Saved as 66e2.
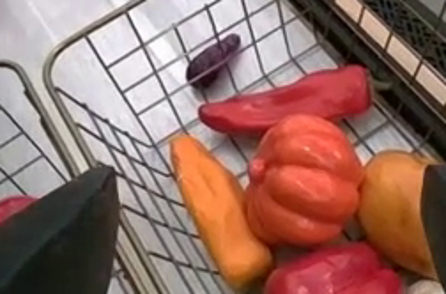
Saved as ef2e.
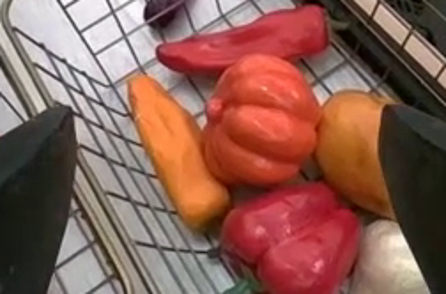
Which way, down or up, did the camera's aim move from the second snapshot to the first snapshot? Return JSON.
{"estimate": "up"}

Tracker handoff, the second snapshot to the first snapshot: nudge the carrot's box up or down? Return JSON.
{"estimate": "down"}

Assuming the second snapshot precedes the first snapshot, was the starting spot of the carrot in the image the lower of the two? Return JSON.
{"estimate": "no"}

